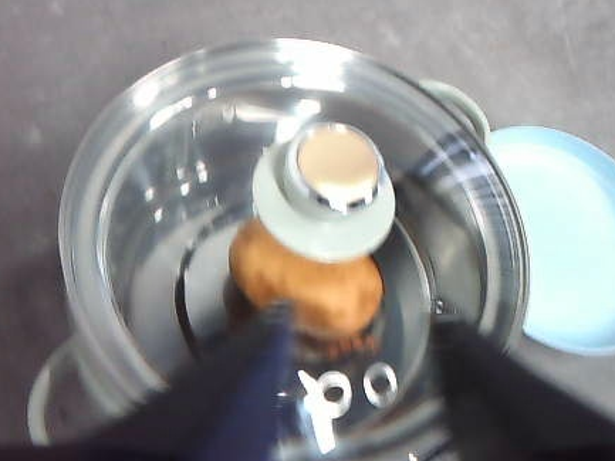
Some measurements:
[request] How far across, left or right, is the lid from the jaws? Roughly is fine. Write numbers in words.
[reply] Left by ten centimetres.
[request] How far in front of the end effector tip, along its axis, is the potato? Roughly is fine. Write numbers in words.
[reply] Eighteen centimetres.
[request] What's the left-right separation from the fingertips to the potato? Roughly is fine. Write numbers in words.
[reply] Left by three centimetres.
